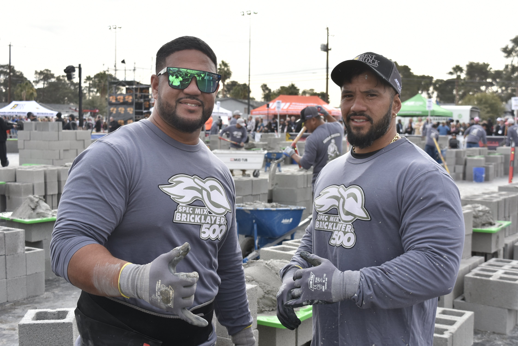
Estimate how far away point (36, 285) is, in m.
6.01
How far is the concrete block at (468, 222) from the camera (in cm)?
595.3
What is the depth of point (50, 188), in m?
9.67
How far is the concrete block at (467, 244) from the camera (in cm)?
607.4
